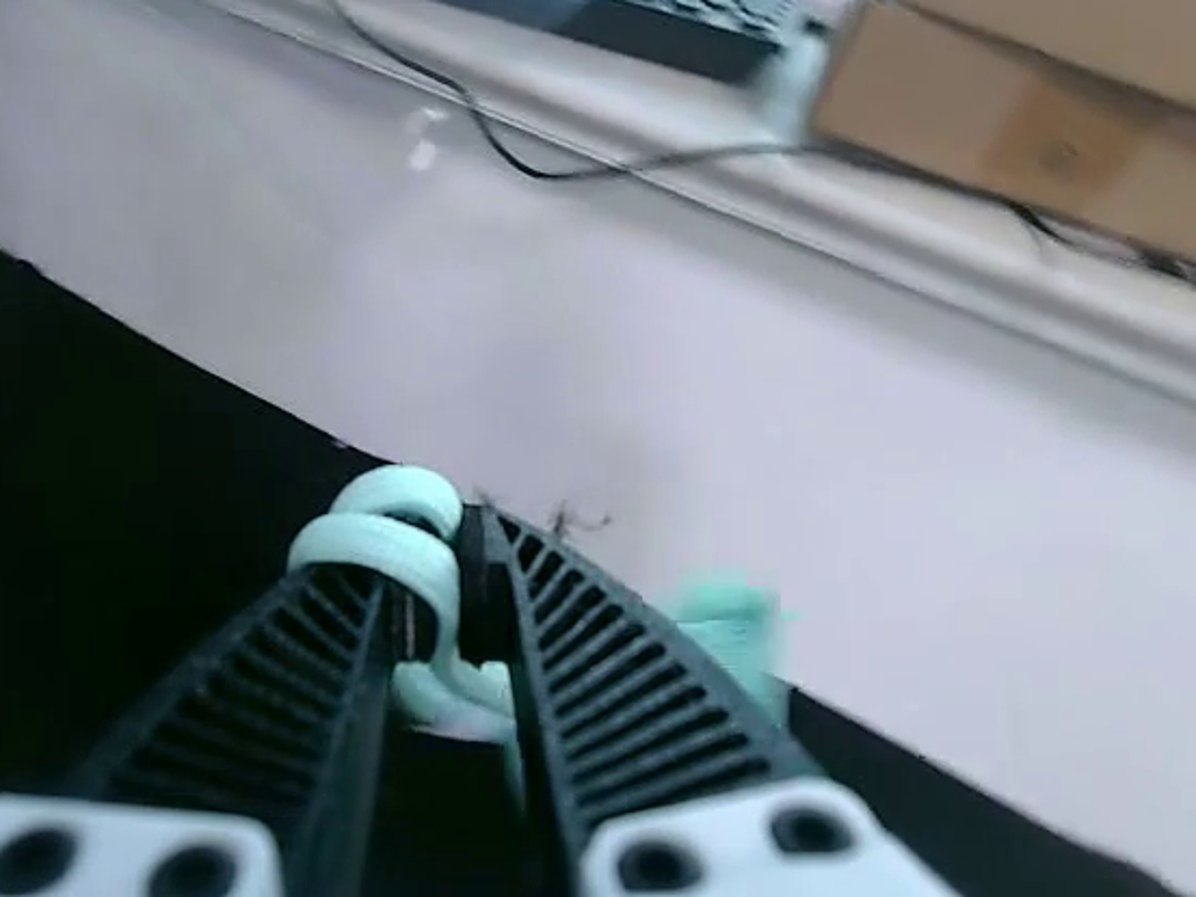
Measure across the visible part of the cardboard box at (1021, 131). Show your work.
True span: about 4.3 cm
Edge pixels: (999, 194), (1047, 60)
Apparent span = sqrt((1047 - 999)^2 + (194 - 60)^2) = 142 px
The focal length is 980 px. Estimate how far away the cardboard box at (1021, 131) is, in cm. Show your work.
Distance from the camera = focal length * true span / apparent span = 980 * 4.3 / 142 = 29.7 cm
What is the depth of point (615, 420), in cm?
44.2
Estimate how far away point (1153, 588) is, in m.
0.35
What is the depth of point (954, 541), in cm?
38.7
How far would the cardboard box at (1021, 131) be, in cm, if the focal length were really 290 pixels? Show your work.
Distance from the camera = focal length * true span / apparent span = 290 * 4.3 / 142 = 8.8 cm
